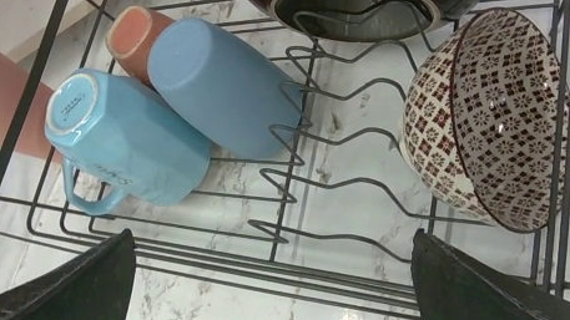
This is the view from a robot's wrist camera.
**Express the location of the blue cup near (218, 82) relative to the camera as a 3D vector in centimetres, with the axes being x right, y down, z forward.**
(-3.7, -6.0, 30.6)

